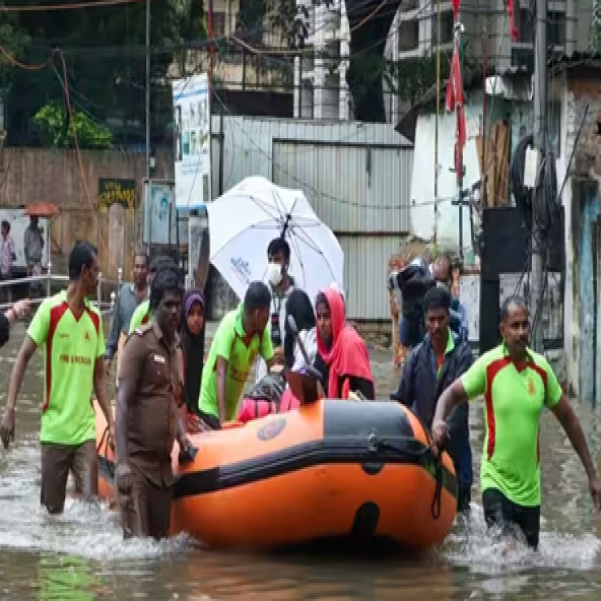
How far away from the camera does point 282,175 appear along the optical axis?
1354 inches

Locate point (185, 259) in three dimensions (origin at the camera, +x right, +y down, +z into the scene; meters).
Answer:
(-2.20, -0.78, 37.71)

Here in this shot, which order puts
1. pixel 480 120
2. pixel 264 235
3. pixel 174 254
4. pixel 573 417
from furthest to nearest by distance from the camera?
1. pixel 174 254
2. pixel 480 120
3. pixel 264 235
4. pixel 573 417

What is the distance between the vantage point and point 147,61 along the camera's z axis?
41.2 meters

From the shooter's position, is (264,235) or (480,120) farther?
(480,120)

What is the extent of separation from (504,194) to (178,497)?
1714cm

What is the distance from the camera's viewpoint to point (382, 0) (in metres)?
39.4

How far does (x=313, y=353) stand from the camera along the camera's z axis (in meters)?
12.4

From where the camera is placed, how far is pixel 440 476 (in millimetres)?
10789

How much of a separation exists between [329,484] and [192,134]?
25.6 meters

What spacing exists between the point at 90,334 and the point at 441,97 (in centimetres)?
2068

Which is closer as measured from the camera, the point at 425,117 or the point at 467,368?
the point at 467,368

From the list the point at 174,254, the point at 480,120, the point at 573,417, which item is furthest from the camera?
the point at 174,254

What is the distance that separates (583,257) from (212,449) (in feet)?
35.5

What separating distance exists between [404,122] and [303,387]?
23.0 metres

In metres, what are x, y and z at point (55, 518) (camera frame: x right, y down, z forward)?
(-1.48, 1.32, 11.93)

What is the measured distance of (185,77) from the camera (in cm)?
3848

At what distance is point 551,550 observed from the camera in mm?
11292

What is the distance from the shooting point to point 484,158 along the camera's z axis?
2857 cm

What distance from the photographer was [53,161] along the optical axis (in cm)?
4304

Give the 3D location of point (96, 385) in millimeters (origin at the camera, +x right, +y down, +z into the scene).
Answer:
(-1217, 507, 11803)

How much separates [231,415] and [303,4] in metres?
30.0

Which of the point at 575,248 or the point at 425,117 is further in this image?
the point at 425,117
